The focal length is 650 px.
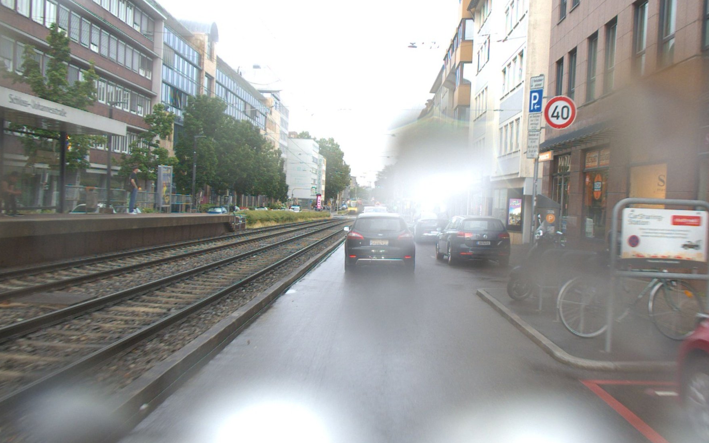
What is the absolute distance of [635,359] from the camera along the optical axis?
659cm

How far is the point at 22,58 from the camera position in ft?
110

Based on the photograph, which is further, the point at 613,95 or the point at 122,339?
the point at 613,95

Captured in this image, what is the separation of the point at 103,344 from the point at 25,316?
1974 millimetres

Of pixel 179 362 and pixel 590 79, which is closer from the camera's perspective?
pixel 179 362

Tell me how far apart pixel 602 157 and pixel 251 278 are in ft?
35.9

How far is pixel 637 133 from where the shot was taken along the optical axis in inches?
624

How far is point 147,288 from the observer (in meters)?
12.0

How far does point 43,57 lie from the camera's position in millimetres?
34628

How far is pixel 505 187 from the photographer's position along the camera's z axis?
108 ft

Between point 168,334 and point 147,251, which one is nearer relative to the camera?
point 168,334

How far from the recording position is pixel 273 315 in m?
9.37

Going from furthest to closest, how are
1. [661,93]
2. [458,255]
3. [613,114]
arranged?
[458,255] > [613,114] > [661,93]

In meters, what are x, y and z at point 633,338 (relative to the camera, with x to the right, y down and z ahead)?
(3.25, 1.30, 7.49)

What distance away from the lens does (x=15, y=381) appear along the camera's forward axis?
619cm

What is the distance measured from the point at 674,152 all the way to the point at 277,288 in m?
8.90

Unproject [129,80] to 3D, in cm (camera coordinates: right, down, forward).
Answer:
(-1801, -1079, 5207)

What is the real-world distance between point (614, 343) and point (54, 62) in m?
35.4

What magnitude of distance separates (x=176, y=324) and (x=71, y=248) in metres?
11.0

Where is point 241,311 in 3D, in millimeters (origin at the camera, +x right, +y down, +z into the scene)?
(-1539, 1169, 8830)

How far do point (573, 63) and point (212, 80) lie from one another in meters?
61.3

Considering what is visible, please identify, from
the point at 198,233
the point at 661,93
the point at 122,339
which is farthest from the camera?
the point at 198,233

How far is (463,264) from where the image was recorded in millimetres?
18931
